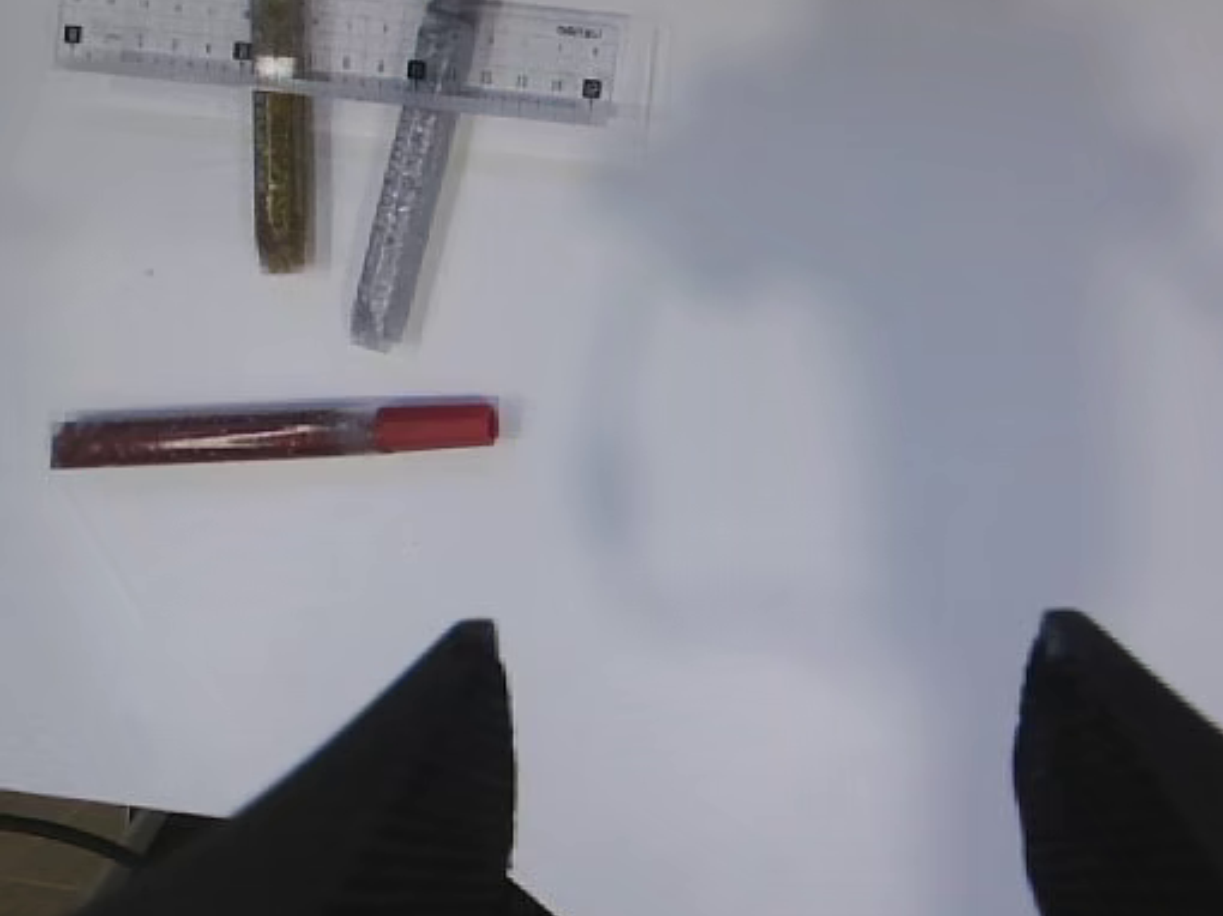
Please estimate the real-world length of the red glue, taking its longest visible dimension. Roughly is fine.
About 13 centimeters
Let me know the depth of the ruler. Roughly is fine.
About 34 centimeters
